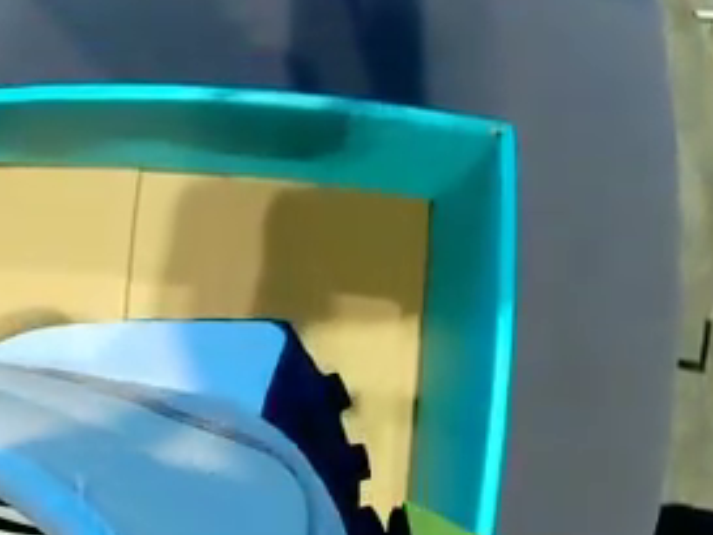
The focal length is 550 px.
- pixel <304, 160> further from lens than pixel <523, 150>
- No
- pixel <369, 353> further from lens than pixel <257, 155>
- Yes
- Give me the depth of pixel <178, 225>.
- Roughly 37.7 centimetres.
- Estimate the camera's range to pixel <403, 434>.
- Somewhere near 38.4 centimetres.
